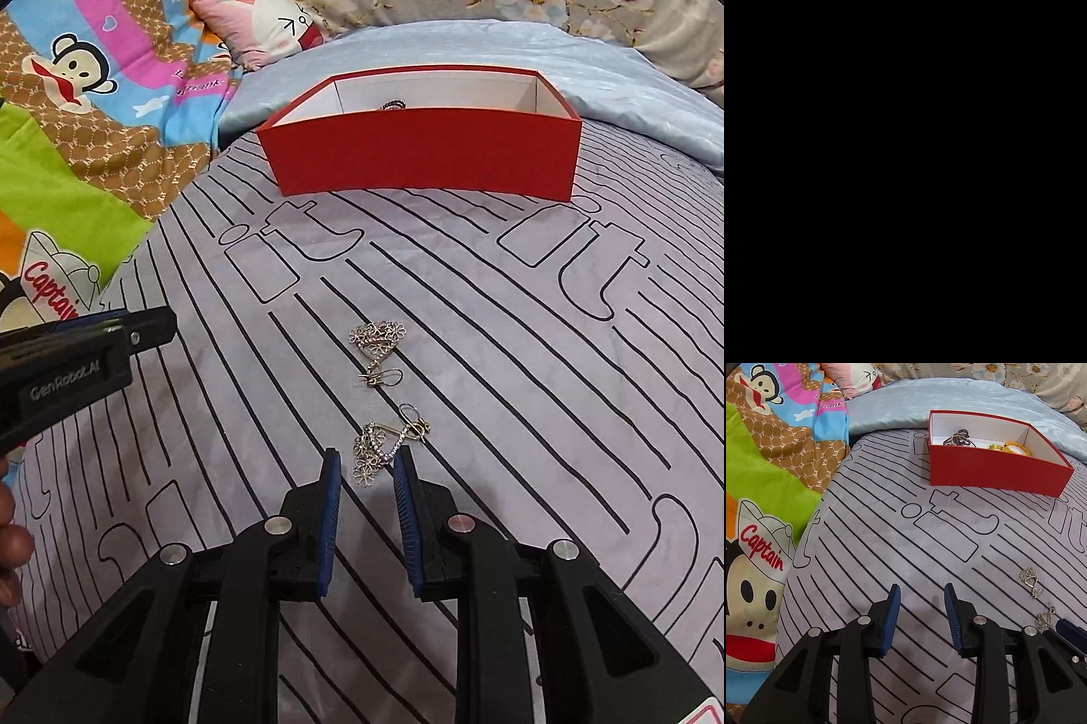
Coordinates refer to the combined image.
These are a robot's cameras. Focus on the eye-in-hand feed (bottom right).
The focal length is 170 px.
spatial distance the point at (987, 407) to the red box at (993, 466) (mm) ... 393
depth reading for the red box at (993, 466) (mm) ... 184
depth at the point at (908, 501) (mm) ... 220
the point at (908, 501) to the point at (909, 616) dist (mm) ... 142
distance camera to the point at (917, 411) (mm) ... 331
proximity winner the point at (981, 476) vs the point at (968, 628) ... point at (968, 628)
